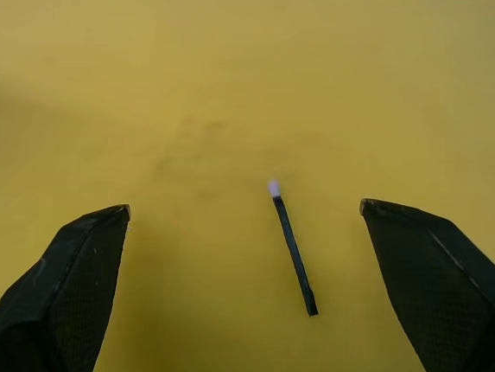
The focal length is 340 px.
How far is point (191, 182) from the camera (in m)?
0.131
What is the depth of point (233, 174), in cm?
13.4
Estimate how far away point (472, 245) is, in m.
0.069
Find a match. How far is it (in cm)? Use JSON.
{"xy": [294, 248], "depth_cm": 11.4}
